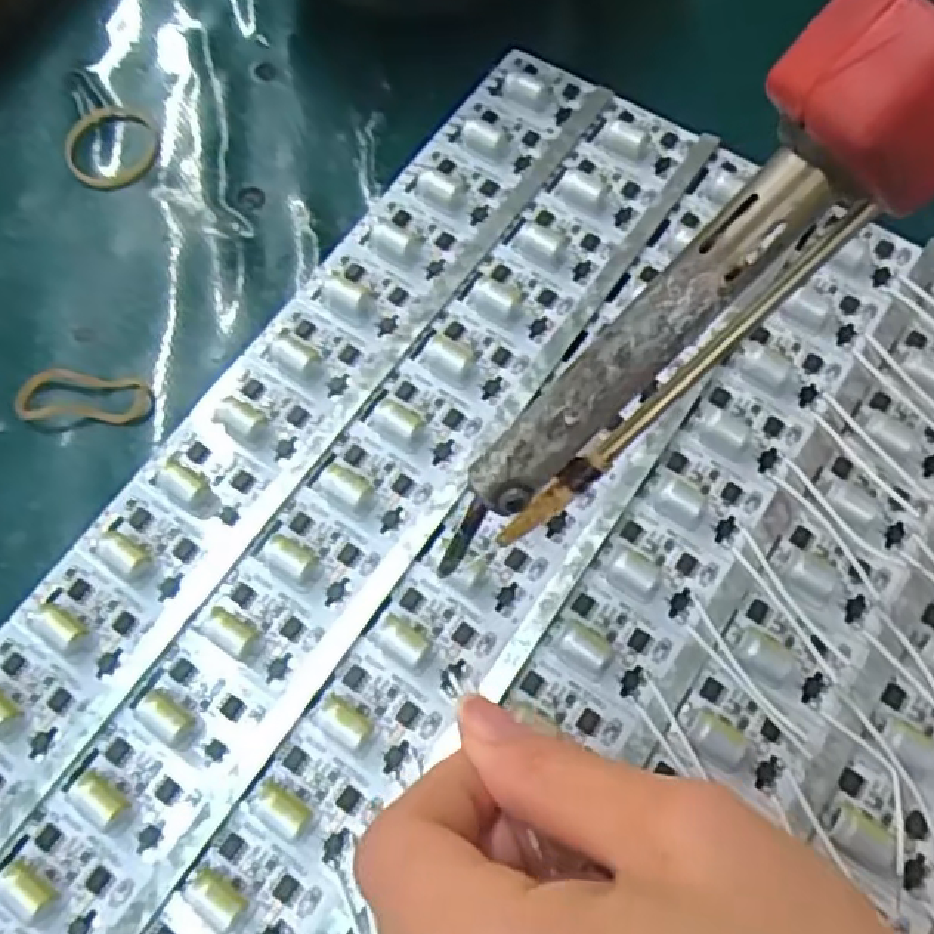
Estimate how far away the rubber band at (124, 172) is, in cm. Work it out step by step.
Edges: (63, 147), (160, 147)
Real span ≈ 3.1 cm
Apparent span = 160 - 63 = 97 px
Focal length ≈ 860 px
Distance = focal length · real span / apparent span = 860 · 3.1 / 97 = 27.5 cm
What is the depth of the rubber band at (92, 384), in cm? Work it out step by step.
Edges: (16, 394), (154, 399)
Real span ≈ 3.8 cm
Apparent span = √((154 - 16)² + (399 - 394)²) = 138 px
Distance = focal length · real span / apparent span = 860 · 3.8 / 138 = 23.7 cm
